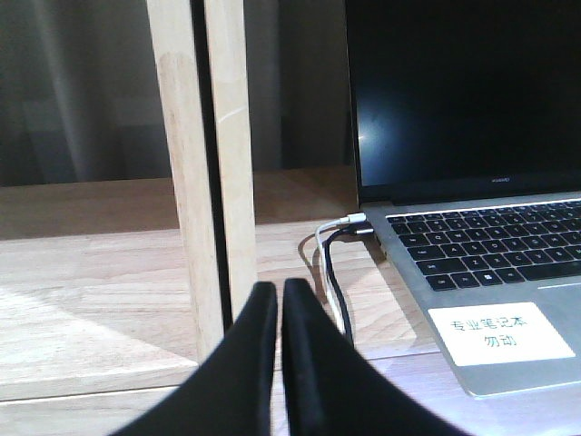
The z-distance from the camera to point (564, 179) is 18.9 in.
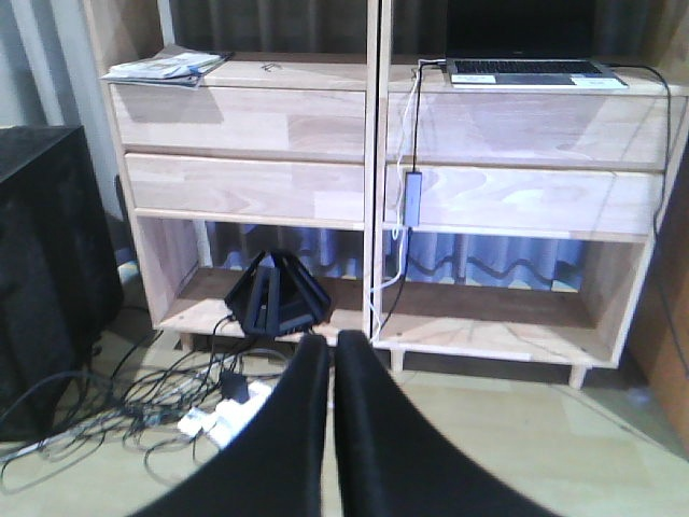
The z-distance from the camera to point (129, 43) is 47.2 in.
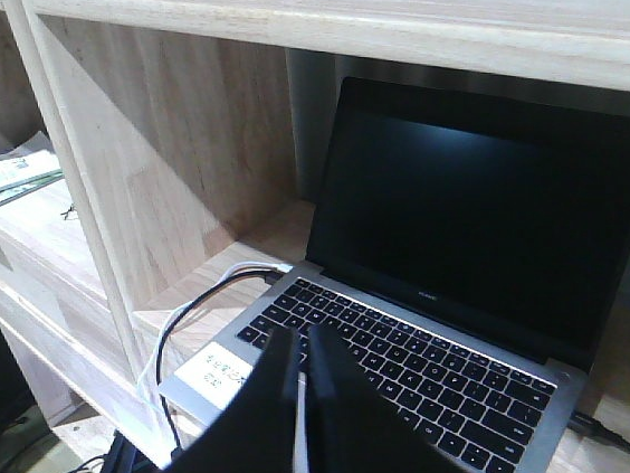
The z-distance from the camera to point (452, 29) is 9.2 in.
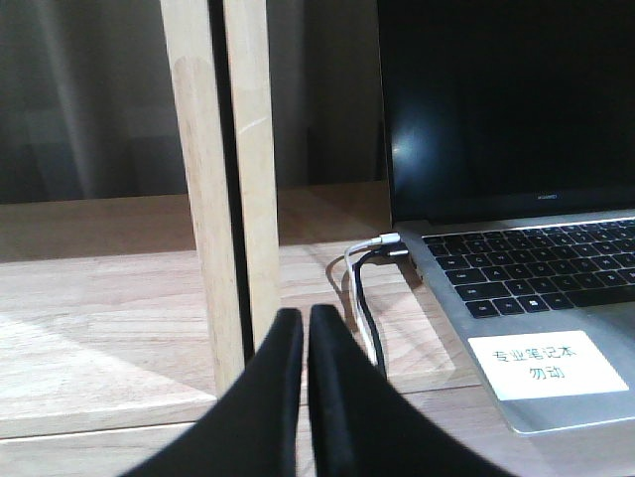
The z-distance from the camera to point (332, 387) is 3.2 in.
